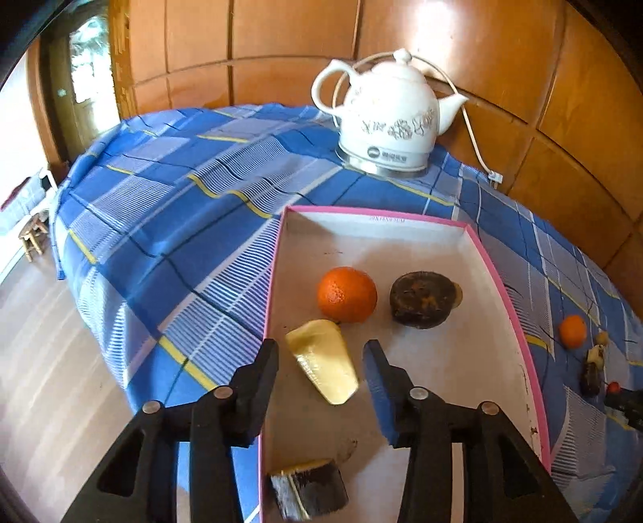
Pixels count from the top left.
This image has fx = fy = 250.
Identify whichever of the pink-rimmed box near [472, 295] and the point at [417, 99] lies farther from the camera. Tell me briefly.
Looks like the point at [417, 99].
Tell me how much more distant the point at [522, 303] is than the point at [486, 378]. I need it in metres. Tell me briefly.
About 0.032 m.
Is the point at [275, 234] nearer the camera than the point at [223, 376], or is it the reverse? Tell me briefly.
The point at [223, 376], by the look of it.
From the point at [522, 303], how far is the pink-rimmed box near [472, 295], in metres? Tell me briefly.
Approximately 0.060 m.
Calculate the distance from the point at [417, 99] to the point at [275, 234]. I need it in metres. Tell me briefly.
Best guess: 0.260 m.
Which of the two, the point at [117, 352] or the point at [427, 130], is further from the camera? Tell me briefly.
Probably the point at [427, 130].
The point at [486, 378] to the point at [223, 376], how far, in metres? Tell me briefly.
Roughly 0.190 m.
